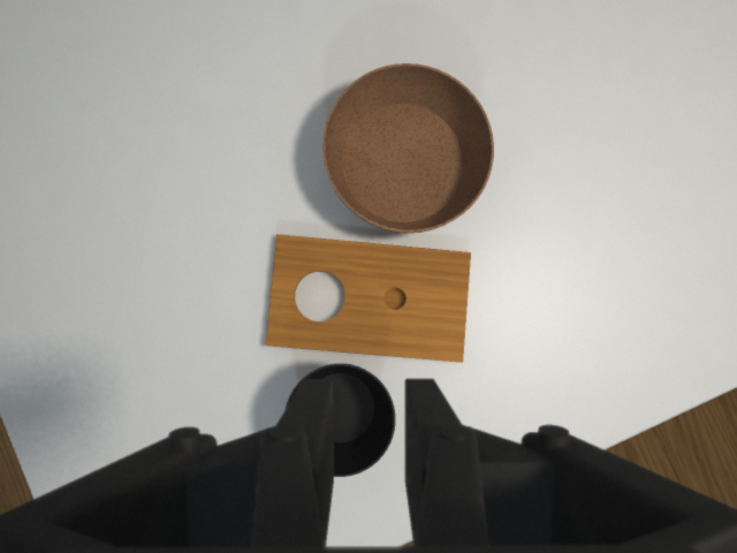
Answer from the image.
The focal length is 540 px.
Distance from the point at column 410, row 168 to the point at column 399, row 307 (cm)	10.4
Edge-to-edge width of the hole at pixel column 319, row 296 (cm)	3.7
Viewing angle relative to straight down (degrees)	5
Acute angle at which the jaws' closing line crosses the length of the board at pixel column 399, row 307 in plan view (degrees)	5
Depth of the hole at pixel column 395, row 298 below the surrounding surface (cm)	0.7
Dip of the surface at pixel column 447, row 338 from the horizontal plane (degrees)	0
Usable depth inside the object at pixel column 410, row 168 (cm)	3.7
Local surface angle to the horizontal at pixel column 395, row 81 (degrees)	74
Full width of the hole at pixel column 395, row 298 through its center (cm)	1.6
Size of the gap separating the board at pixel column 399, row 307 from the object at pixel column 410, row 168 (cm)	1.3
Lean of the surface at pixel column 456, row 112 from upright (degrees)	22
